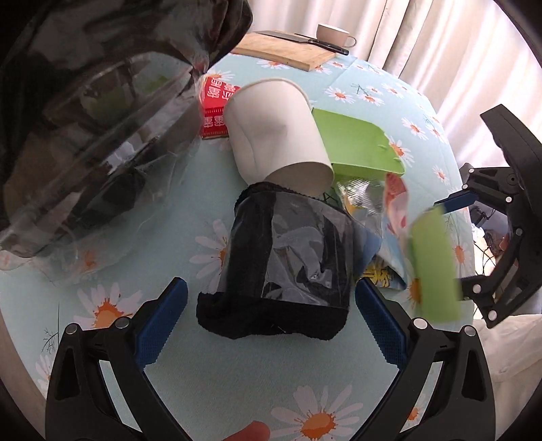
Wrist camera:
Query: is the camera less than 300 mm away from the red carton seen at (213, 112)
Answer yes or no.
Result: yes
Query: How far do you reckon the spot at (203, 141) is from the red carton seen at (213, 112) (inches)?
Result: About 1.2 in, straight-line.
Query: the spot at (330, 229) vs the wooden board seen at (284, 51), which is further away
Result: The wooden board seen at (284, 51) is more distant.
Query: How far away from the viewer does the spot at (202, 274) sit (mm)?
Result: I'd say 126 mm.
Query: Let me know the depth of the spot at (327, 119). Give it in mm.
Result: About 181 mm.
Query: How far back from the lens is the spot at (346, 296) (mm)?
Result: Maybe 88 mm.
